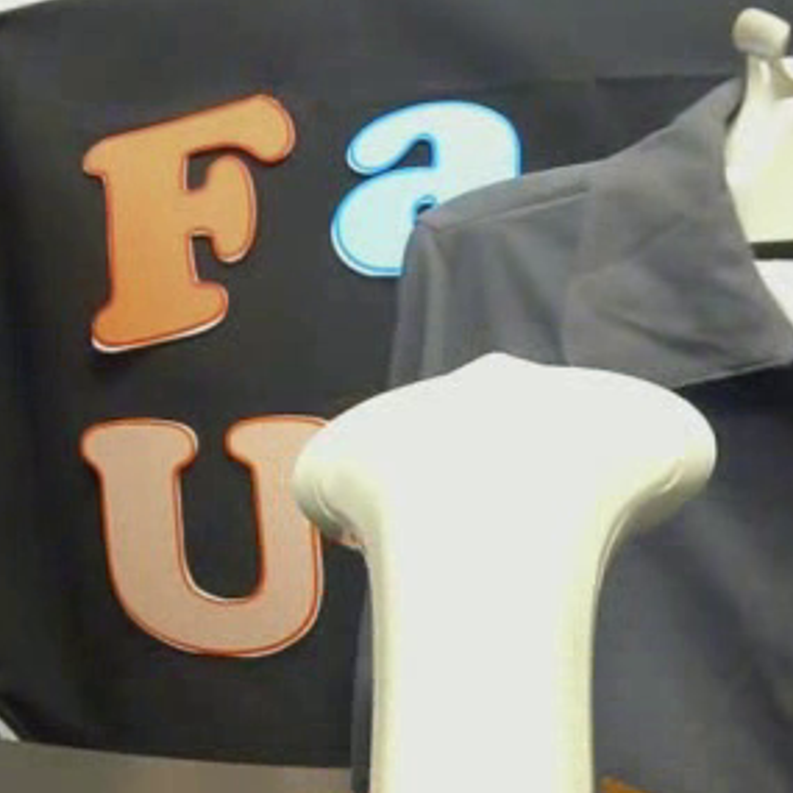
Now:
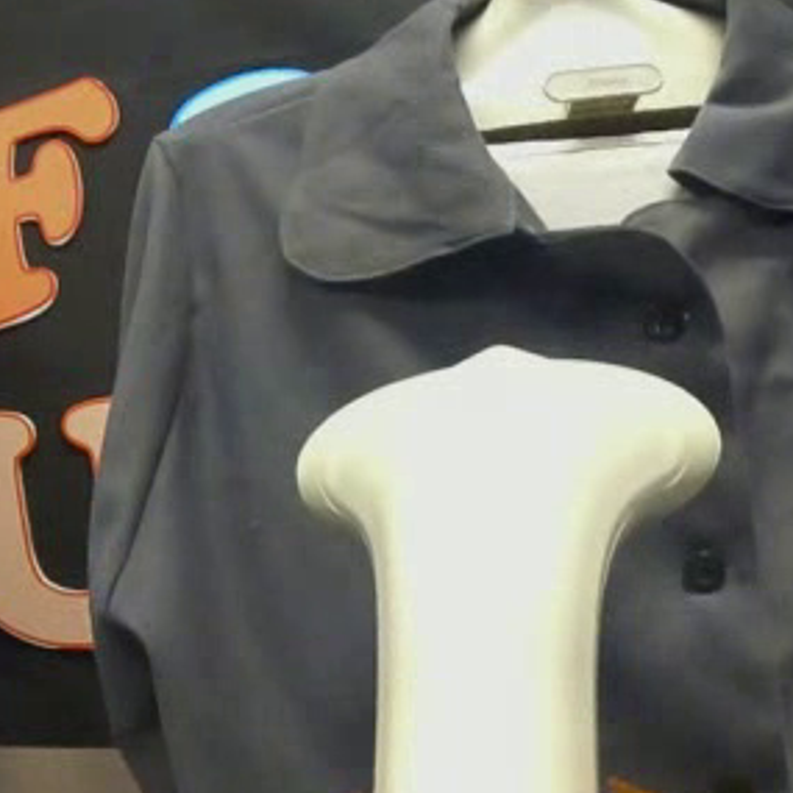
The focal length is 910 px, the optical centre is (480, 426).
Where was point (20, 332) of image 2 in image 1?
[188, 345]
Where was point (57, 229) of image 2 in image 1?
[229, 246]
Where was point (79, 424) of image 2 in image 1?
[244, 440]
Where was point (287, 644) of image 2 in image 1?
hidden
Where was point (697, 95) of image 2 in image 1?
out of view
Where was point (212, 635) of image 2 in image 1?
hidden
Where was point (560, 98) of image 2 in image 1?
out of view
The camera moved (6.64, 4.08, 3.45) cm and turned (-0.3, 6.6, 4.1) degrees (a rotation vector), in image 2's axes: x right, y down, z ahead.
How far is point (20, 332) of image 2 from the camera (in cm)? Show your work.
Match in image 1: (188, 345)
Lens distortion: too large to triangulate
Depth ≈ 99.5 cm
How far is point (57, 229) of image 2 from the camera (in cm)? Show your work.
Match in image 1: (229, 246)
Lens distortion: too large to triangulate
Depth ≈ 100.4 cm
